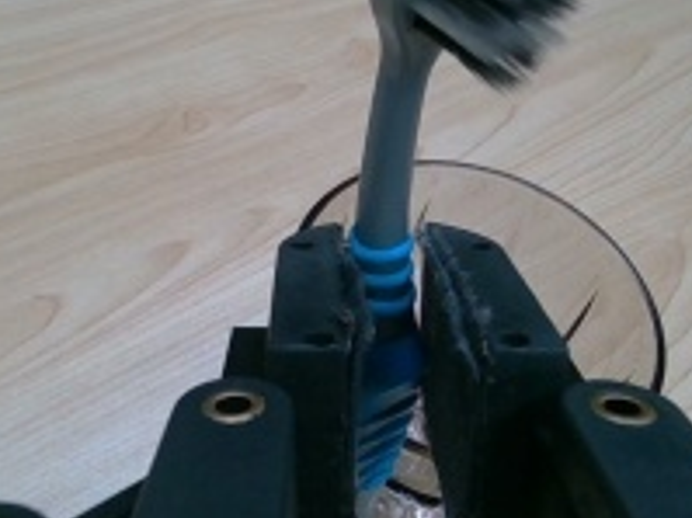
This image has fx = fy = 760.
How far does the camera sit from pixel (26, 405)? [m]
Approximately 0.225 m.
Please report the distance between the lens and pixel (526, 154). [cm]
Maybe 34.5 cm.
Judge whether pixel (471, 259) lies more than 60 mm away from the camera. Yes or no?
yes
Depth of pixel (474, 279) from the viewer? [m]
Roughly 0.092 m from the viewpoint.
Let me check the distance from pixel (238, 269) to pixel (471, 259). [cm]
~18.4 cm
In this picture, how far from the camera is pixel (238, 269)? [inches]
That's 10.8 in.
